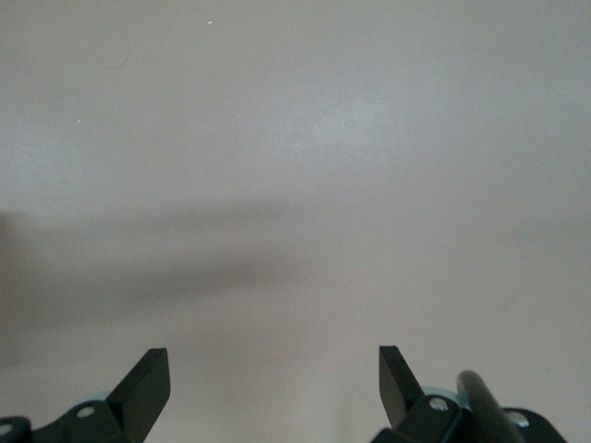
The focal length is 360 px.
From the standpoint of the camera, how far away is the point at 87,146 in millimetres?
536

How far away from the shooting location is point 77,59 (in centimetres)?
51.6

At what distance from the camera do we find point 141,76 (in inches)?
20.52

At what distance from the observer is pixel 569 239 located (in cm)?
57.5

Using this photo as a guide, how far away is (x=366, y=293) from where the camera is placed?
1.916 feet

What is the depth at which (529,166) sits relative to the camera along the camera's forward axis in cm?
55.4

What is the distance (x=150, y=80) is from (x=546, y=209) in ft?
2.113

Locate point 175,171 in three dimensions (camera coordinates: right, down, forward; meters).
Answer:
(-0.186, -0.079, 0.545)

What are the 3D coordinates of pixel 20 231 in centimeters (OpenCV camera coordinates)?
(-43.5, 1.3, 55.5)

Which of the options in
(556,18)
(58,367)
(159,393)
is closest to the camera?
(159,393)

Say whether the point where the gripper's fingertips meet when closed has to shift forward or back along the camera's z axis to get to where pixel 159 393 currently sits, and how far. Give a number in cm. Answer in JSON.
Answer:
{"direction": "back", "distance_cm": 2.5}

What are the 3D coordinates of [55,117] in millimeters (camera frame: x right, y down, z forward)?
(-361, -157, 528)

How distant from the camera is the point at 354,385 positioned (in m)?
0.612

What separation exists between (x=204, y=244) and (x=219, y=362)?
0.672 feet

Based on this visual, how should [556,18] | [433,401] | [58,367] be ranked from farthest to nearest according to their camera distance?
[58,367], [556,18], [433,401]

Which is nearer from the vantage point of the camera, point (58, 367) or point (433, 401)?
point (433, 401)

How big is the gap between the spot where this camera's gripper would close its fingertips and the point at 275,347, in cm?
45.9

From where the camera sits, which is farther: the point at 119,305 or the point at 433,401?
the point at 119,305

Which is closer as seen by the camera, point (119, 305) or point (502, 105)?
point (502, 105)

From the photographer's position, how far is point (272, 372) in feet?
1.983

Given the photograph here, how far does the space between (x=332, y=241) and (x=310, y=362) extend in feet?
0.696

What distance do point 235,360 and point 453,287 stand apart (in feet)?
1.254

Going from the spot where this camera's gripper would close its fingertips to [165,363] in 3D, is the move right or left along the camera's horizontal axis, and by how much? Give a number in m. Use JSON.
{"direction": "left", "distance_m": 0.044}

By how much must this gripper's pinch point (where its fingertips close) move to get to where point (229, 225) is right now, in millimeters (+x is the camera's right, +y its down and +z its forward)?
(-96, -55, 397)

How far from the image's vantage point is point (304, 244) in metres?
0.568

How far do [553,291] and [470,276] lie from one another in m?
0.146

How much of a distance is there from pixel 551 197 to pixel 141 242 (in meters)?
0.655
